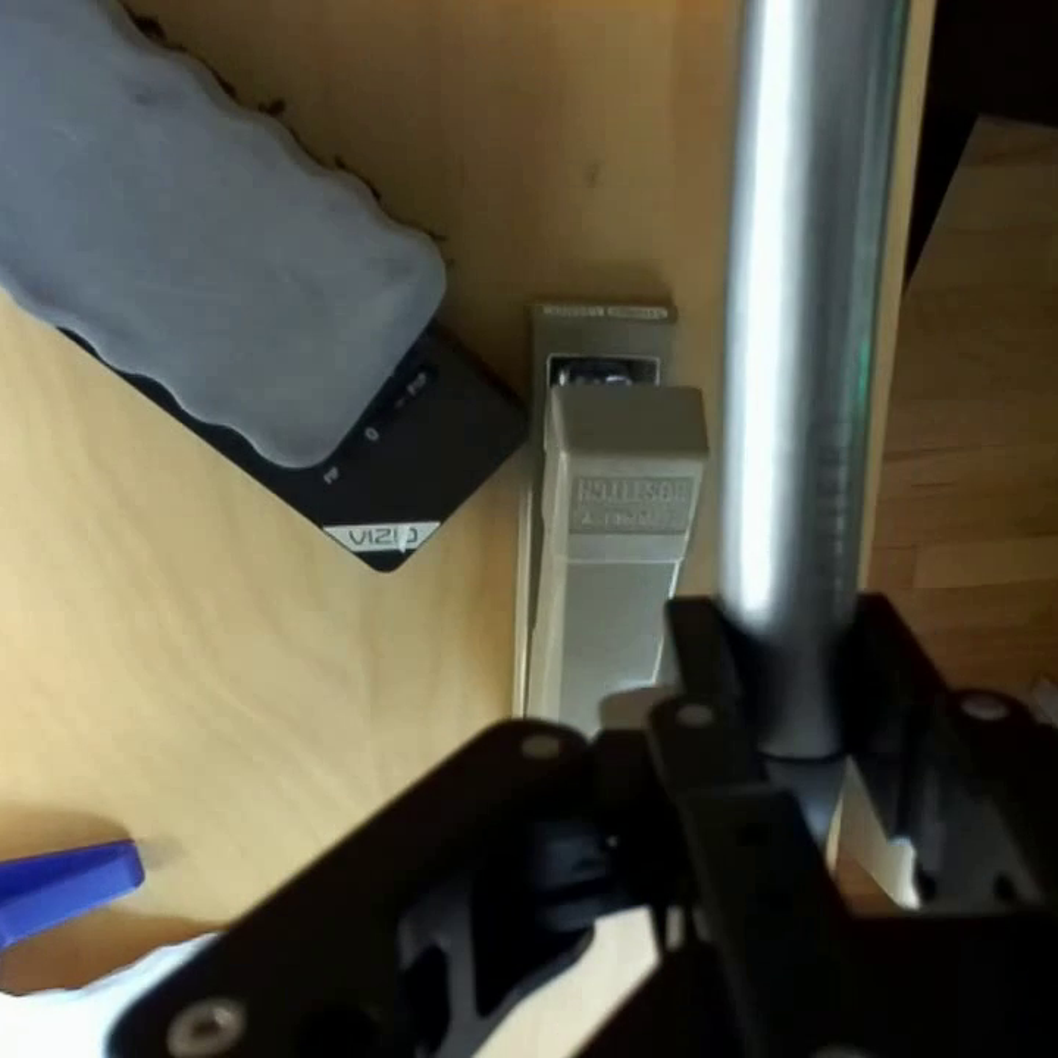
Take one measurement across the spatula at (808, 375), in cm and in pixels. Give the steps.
Actual size: about 1.9 cm
Edges: (725, 370), (869, 380)
Size in pixels = sqrt((869 - 725)^2 + (380 - 370)^2) = 144 px
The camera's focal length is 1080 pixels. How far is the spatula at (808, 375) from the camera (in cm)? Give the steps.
Distance = focal length * actual size / size in pixels = 1080 * 1.9 / 144 = 14.2 cm
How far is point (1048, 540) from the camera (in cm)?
124.4
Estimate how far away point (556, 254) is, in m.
0.26
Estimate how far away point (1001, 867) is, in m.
0.10
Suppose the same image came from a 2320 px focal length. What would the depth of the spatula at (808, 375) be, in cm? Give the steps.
Distance = focal length * actual size / size in pixels = 2320 * 1.9 / 144 = 30.6 cm
